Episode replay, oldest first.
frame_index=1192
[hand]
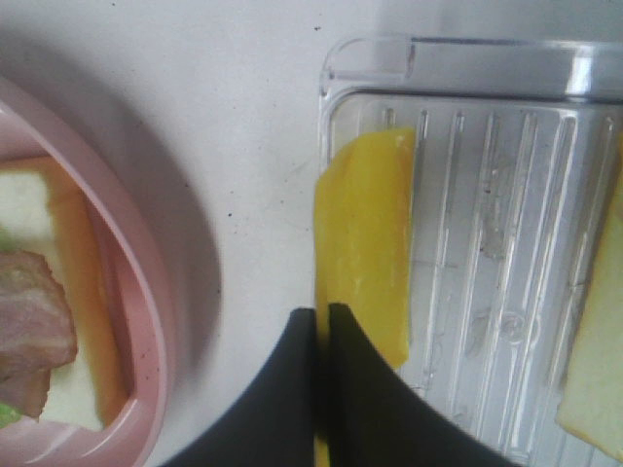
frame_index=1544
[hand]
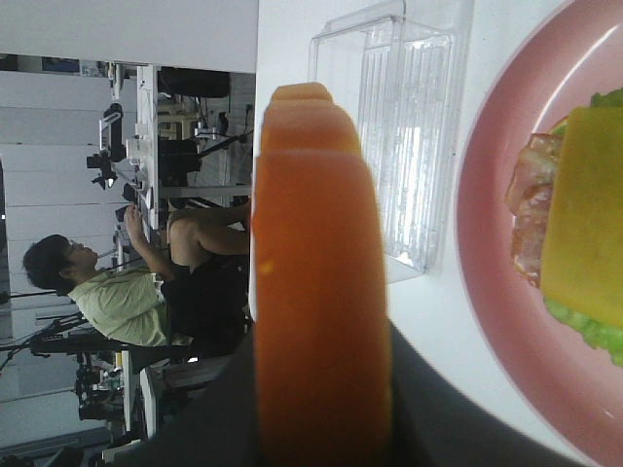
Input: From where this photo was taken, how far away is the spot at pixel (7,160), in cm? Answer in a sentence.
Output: From where the picture was taken, the spot at pixel (7,160) is about 424.1 centimeters away.
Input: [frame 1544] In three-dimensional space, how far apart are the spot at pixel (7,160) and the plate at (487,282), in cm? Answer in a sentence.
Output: The actual distance between the spot at pixel (7,160) and the plate at (487,282) is close to 484.0 centimeters.
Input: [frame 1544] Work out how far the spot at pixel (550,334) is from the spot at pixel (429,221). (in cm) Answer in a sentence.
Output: The estimated distance from the spot at pixel (429,221) to the spot at pixel (550,334) is 12.4 centimeters.
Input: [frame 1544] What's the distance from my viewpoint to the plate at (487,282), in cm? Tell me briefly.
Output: The plate at (487,282) is at a depth of 27.0 centimeters.
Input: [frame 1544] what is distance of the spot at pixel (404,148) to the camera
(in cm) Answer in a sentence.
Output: The spot at pixel (404,148) appears at a camera distance of 37.8 centimeters.
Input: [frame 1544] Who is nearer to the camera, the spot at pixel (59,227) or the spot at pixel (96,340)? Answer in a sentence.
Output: Looking at the spot at pixel (59,227) and the spot at pixel (96,340), what sits nearer the lens is the spot at pixel (96,340).
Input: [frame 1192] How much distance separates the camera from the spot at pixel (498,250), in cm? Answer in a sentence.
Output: The range from the camera to the spot at pixel (498,250) is 17.8 centimeters.
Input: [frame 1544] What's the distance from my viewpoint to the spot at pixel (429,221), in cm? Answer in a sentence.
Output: The spot at pixel (429,221) lies at roughly 35.4 centimeters from the camera.
